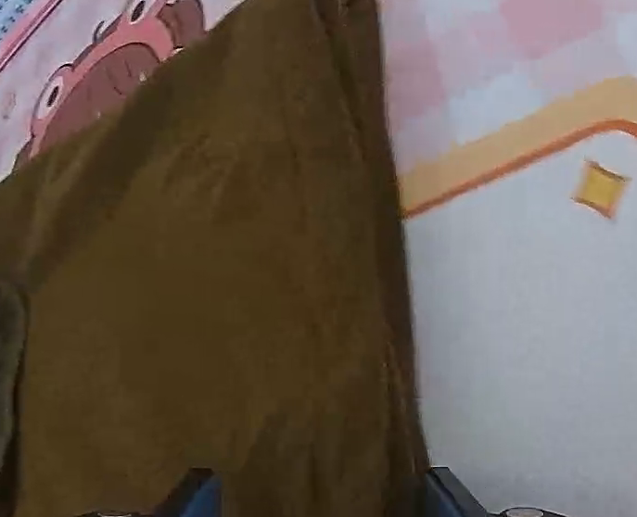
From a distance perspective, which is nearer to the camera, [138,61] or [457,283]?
[457,283]

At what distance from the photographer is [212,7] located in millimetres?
314

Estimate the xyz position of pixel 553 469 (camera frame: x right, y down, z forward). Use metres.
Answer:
(0.054, 0.048, 0.148)

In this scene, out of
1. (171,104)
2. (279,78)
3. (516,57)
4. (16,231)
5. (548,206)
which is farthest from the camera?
(16,231)

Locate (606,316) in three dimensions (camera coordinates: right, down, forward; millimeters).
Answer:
(67, 13, 152)

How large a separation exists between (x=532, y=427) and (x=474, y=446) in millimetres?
15

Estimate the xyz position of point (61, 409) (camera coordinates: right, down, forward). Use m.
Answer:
(-0.103, 0.060, 0.261)

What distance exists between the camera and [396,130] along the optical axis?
213 mm

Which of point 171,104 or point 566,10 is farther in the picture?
point 171,104

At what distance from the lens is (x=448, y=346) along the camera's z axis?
0.173 meters

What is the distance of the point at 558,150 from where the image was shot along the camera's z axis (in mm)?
174

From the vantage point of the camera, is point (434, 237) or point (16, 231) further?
point (16, 231)

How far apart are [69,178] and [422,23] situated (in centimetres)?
16.5

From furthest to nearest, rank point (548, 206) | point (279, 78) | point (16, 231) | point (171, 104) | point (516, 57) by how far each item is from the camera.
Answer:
point (16, 231), point (171, 104), point (279, 78), point (516, 57), point (548, 206)

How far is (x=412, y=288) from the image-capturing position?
183 mm

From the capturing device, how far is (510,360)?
165 mm

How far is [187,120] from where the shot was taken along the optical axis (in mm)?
255

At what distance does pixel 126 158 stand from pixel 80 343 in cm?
7.7

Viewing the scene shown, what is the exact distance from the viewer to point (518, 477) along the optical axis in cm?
15.3

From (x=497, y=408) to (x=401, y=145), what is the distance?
87 millimetres

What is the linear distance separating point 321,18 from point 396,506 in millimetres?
154

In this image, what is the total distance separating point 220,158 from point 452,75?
8.1 cm

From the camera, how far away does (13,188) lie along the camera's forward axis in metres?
0.326
